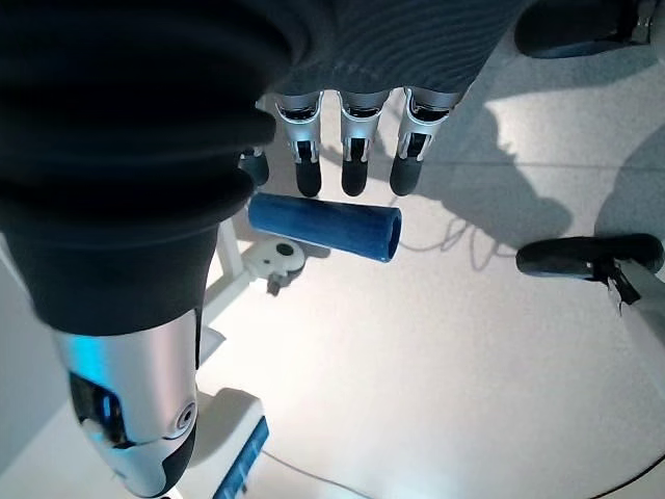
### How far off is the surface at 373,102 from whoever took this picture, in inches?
Estimated at 5.7 in.

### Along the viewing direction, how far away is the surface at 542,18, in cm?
Approximately 40.9 cm.

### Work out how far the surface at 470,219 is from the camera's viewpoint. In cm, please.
Roughly 58.4 cm from the viewpoint.

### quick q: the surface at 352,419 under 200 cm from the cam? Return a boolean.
True

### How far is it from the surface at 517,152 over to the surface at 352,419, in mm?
The distance is about 831 mm.

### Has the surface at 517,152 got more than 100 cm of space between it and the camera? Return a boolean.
False

